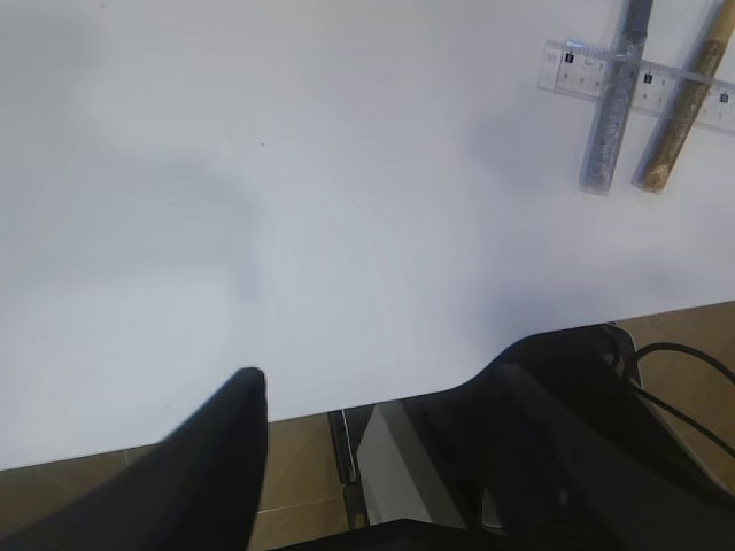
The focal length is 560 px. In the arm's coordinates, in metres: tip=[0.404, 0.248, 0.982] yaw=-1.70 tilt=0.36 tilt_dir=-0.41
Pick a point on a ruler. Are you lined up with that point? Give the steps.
Ruler: pixel (642, 85)
Where the gripper would land: (336, 301)
Offset right in the picture ≈ 0.183 m
Offset up in the picture ≈ 0.131 m
Picture right, in the arm's axes = (cos(yaw), sin(yaw)) = (cos(-1.70), sin(-1.70)) = (-0.129, -0.992)
Picture up, in the arm's axes = (-sin(yaw), cos(yaw)) = (0.992, -0.129)
Move = offset right × picture right + offset up × picture up = 0.183 × (-0.129, -0.992) + 0.131 × (0.992, -0.129) = (0.106, -0.198) m
Target = tip + move = (0.404, 0.248) + (0.106, -0.198) = (0.510, 0.050) m
Length of the move = √(0.106² + (-0.198)²) = 0.225 m
Lined up (within 0.02 m)? 0.225 ≥ 0.02, so no
